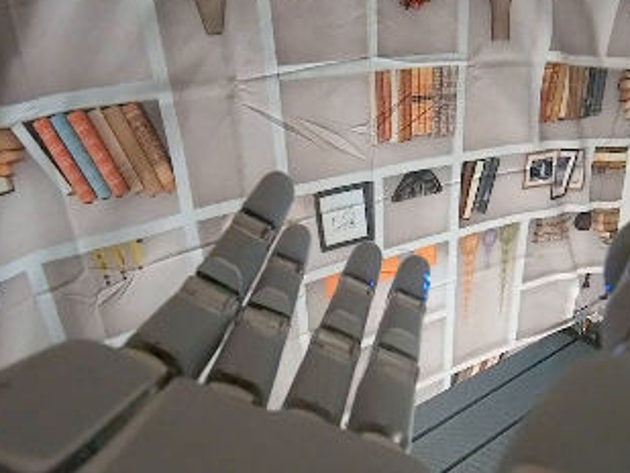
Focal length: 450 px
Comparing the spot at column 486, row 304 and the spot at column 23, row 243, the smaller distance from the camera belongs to the spot at column 23, row 243.
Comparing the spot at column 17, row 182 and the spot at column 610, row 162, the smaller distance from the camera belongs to the spot at column 17, row 182.
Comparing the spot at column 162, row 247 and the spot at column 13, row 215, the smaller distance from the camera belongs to the spot at column 13, row 215.
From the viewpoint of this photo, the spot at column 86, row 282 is 61.9 cm away.
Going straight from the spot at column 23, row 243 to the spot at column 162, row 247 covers 15.9 cm.
